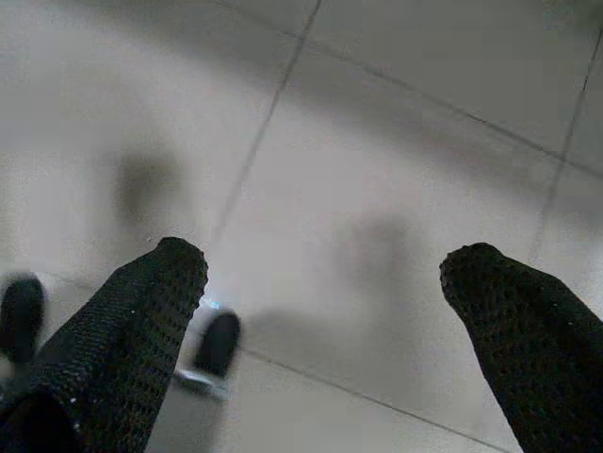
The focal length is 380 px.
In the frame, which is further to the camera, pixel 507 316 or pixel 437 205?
pixel 437 205

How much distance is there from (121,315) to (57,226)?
642 millimetres

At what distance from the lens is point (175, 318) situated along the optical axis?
8.1 centimetres

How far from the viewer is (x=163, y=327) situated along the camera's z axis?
0.249 ft

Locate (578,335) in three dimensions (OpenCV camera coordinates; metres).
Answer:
(0.046, 0.019, 0.063)

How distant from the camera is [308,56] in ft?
2.191

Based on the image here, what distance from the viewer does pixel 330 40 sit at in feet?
2.209

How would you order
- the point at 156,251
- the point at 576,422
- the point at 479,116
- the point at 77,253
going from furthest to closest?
the point at 479,116, the point at 77,253, the point at 156,251, the point at 576,422

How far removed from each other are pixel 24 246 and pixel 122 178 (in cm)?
17.9

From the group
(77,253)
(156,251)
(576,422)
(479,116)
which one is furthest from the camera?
(479,116)

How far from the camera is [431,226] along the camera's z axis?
0.650 metres

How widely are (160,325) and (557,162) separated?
2.693 feet

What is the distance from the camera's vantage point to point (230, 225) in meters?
0.625

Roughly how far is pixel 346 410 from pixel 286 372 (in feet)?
0.378

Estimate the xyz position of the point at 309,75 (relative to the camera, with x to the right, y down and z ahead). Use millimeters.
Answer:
(18, -256, 663)

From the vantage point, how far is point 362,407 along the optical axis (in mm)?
613

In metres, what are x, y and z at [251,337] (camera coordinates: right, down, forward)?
(-0.076, 0.182, 0.605)

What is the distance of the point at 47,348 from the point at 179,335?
0.090 feet

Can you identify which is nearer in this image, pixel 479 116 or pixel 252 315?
pixel 252 315

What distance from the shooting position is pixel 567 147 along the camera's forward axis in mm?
717

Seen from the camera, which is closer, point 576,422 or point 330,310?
point 576,422

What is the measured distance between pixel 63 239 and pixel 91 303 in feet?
2.053

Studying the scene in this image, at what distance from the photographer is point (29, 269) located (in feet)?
1.944
